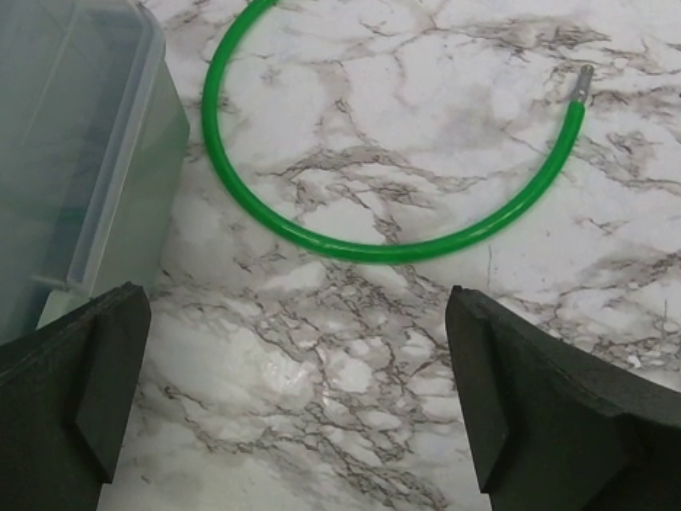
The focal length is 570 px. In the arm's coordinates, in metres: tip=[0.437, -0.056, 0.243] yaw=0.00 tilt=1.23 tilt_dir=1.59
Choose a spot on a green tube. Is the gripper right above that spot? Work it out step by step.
Green tube: at (361, 252)
Spot straight below the gripper: (337, 385)
Offset right in the image ≈ 0.017 m
Offset up in the image ≈ 0.084 m
Image right, in the arm's axes = (cos(yaw), sin(yaw)) = (cos(0.00), sin(0.00)) = (1.000, 0.000)
Image up, in the arm's axes = (-sin(yaw), cos(yaw)) = (0.000, 1.000)
Move = offset right · image right + offset up · image up = 0.017 · (1.000, 0.000) + 0.084 · (0.000, 1.000) = (0.017, 0.084) m
Target = tip + move = (0.437, -0.056) + (0.017, 0.084) = (0.454, 0.028) m
Length of the move = √(0.017² + 0.084²) = 0.086 m
Lined up (within 0.02 m)? 0.086 ≥ 0.02, so no
